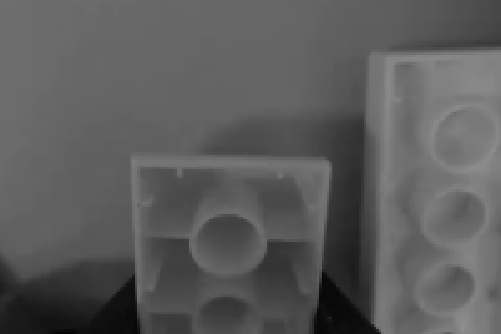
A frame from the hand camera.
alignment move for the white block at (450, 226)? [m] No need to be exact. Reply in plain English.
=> 0.05 m right and 0.02 m up, roughly.
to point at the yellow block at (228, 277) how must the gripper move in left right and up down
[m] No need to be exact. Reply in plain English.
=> Move the gripper 0.00 m right and 0.02 m up.
